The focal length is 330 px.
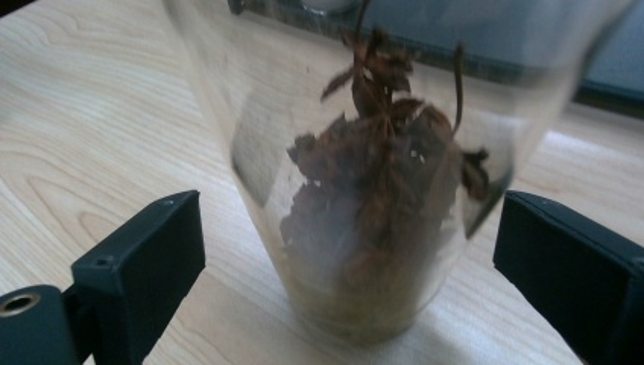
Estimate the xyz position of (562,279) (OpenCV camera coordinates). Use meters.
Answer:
(0.052, 0.021, 0.071)

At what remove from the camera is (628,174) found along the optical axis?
16.3cm

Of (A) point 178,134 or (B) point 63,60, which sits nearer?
(A) point 178,134

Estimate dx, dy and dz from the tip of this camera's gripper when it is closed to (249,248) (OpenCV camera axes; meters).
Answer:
(-0.042, 0.024, 0.041)

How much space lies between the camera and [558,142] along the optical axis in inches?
7.00

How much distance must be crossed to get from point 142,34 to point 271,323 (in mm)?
262

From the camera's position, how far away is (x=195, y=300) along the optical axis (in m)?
0.140

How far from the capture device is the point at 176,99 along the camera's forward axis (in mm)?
220

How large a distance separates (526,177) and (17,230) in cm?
26.1

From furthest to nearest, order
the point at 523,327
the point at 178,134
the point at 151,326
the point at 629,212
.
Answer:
1. the point at 178,134
2. the point at 629,212
3. the point at 523,327
4. the point at 151,326

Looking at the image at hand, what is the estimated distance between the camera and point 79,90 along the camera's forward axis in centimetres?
23.4

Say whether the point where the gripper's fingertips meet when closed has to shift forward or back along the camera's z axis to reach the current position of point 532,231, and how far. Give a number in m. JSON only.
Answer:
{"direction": "back", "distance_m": 0.034}

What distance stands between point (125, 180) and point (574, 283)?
0.200 metres

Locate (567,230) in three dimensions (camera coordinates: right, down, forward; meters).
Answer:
(0.052, 0.010, 0.069)

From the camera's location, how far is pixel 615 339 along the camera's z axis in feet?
0.199

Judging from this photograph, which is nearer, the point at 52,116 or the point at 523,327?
the point at 523,327

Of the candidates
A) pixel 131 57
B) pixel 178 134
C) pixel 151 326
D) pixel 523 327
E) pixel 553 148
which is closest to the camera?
pixel 151 326

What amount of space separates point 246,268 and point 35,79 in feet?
0.775

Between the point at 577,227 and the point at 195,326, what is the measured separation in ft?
0.438

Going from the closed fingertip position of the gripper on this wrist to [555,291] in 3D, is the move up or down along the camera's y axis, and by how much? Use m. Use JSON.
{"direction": "down", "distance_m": 0.018}

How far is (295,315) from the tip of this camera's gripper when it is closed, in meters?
0.056

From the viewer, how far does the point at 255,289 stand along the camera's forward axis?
14.2 centimetres

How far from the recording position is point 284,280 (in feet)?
0.432

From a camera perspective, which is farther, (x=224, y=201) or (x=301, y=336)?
(x=224, y=201)

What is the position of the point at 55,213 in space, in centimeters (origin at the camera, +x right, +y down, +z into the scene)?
(-14.0, 1.7, 17.3)

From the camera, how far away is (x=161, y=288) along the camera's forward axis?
7.0cm
